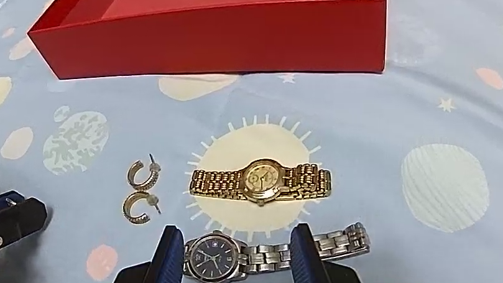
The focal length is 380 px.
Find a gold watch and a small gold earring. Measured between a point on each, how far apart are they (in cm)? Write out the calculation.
Gold watch: pixel (264, 181), depth ~ 18.2 cm
Small gold earring: pixel (147, 183), depth ~ 19.8 cm
Offset in the image plane ~ 6.1 cm
Depth offset = 19.8 - 18.2 = 1.6 cm
Straight-line distance = sqrt(offset in the image plane**2 + depth offset**2) = sqrt(6.1**2 + 1.6**2) = 6.3 cm
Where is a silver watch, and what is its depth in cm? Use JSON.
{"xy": [216, 259], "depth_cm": 16.3}
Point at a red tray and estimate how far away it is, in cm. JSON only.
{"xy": [119, 21], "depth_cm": 21.7}
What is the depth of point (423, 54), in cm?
21.0
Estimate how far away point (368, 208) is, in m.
0.16
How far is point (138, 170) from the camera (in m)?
0.21
